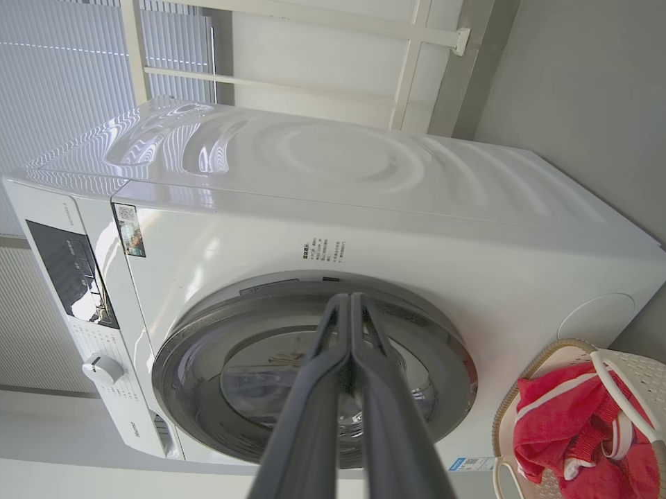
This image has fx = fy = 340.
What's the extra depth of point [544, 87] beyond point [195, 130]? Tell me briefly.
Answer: 21.5 centimeters.
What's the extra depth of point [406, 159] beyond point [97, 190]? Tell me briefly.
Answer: 22.4 centimeters.
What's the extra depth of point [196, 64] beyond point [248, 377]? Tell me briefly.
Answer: 67.7 centimeters.
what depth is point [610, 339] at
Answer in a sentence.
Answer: It's 48.8 centimeters away.
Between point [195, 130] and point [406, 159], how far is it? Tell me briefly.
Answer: Close to 35.7 centimeters.
